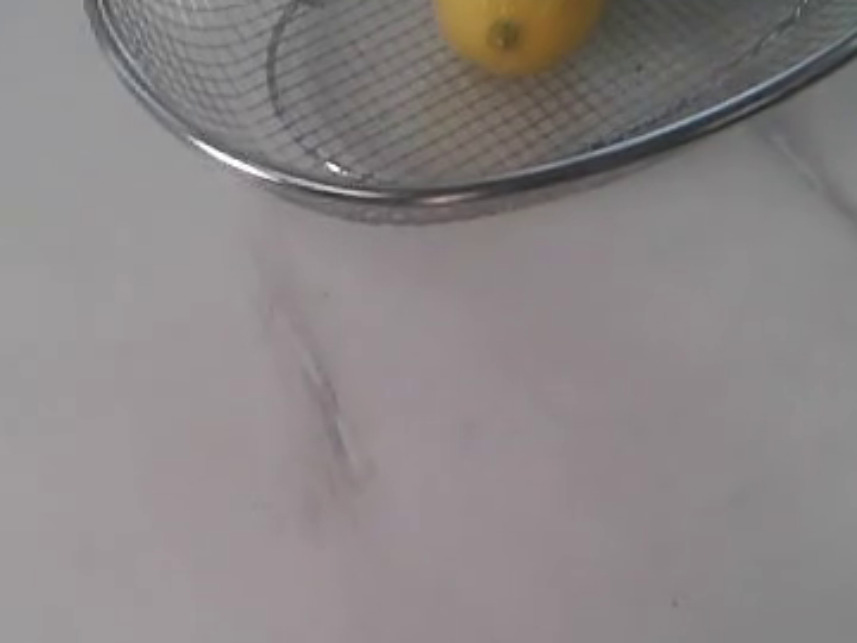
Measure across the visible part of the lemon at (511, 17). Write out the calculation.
Real size: about 5.0 cm
Edge pixels: (436, 17), (598, 17)
Apparent size = 598 - 436 = 162 px
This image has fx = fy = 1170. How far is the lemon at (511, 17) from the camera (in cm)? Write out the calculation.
Depth = focal length * real size / apparent size = 1170 * 5.0 / 162 = 36.1 cm
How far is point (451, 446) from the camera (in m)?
0.350
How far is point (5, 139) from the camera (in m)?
0.410
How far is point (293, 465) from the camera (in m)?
0.349
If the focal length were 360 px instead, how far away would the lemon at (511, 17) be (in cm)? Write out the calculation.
Depth = focal length * real size / apparent size = 360 * 5.0 / 162 = 11.1 cm
